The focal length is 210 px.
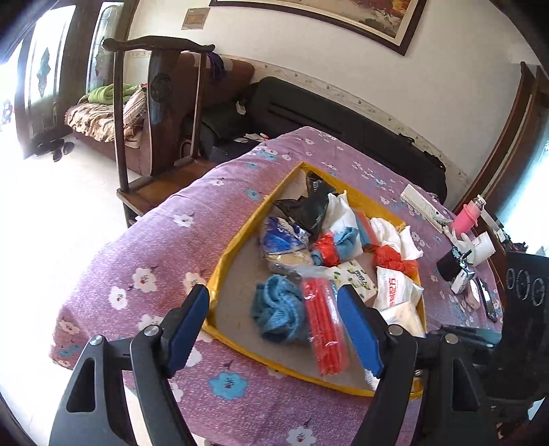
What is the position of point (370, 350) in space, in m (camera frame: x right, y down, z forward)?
(0.038, 0.048, 0.068)

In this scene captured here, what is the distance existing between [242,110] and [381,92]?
3.860 feet

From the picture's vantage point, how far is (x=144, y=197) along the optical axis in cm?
59.7

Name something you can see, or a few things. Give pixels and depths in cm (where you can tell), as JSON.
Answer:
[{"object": "blue knitted cloth", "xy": [278, 312], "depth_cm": 15.6}, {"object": "dark sofa", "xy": [343, 127], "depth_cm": 141.1}, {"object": "yellow-walled tray", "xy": [237, 240], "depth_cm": 18.4}, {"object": "white cup", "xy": [486, 245]}, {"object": "black cylinder", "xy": [450, 266], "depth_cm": 33.4}, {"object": "pink bottle", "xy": [468, 216]}]

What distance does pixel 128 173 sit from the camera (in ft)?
4.128

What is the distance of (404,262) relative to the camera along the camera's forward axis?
25.9cm

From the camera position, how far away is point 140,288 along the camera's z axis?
0.145 m

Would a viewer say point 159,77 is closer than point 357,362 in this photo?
No

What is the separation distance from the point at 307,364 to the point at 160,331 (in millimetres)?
136

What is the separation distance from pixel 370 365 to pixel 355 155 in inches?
29.31

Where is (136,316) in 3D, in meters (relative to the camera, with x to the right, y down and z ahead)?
(-0.106, 0.066, 0.128)

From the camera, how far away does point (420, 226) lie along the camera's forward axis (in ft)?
1.535

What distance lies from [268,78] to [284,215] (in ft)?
5.590

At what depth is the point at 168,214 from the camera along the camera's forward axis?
0.218 metres

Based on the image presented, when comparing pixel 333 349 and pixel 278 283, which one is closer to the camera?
pixel 333 349

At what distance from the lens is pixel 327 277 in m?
0.205

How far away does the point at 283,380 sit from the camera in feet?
0.442

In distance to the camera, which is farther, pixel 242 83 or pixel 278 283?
pixel 242 83
